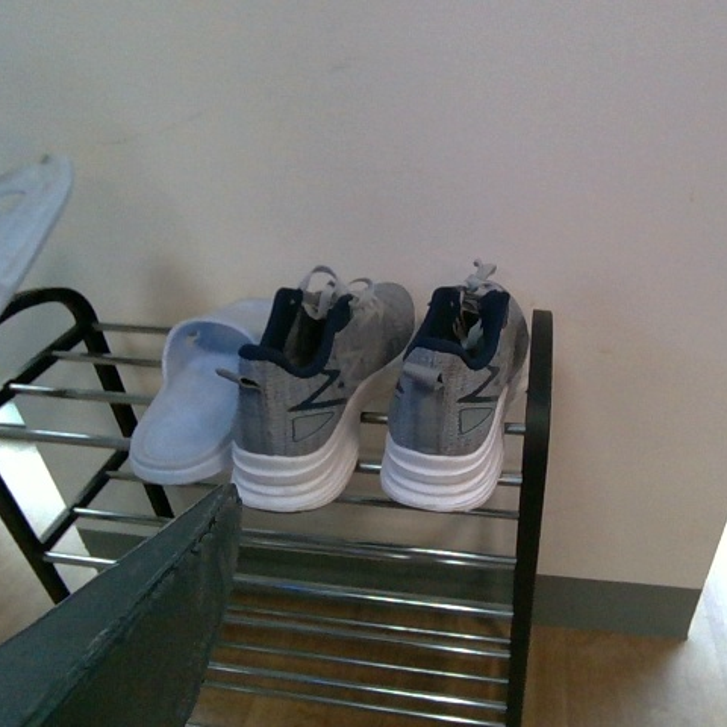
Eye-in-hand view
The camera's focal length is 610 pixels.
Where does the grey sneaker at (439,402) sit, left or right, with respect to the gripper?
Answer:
left
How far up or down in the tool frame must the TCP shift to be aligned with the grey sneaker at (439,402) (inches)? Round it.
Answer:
down by 6 inches
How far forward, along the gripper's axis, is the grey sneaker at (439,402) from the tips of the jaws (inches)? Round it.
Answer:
11 inches
